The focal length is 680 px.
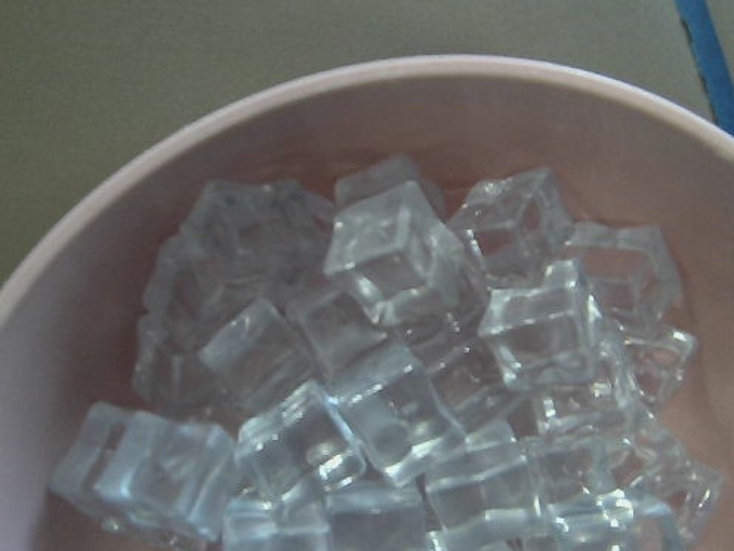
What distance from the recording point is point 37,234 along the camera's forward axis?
207 millimetres

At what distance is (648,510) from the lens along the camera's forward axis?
0.153 m

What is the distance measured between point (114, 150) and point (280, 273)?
87mm

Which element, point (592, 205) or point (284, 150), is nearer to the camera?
point (284, 150)

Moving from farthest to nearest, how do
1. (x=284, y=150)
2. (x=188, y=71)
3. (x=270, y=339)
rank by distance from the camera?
(x=188, y=71) > (x=270, y=339) > (x=284, y=150)

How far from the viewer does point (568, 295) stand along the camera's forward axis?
0.549 ft

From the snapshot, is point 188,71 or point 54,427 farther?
point 188,71

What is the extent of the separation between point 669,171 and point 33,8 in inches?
7.20

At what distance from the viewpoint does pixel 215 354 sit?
6.42 inches

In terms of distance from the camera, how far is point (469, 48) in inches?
8.74

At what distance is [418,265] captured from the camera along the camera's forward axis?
0.156 meters

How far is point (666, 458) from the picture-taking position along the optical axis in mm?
184

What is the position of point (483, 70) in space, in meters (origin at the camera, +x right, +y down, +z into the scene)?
(0.021, -0.036, 0.123)

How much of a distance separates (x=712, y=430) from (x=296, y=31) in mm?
167

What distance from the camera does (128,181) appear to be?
11.5cm

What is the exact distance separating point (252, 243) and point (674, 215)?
9.6 centimetres

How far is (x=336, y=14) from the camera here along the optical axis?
0.215 metres

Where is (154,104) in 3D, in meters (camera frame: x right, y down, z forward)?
(-0.066, -0.053, 0.209)

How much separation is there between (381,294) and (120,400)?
0.243ft

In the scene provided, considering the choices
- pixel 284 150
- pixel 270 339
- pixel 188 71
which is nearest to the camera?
pixel 284 150

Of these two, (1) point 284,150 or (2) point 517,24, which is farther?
(2) point 517,24

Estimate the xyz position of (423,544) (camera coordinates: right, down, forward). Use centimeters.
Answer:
(1.3, 6.3, 16.2)

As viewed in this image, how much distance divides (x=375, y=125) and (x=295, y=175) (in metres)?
0.023
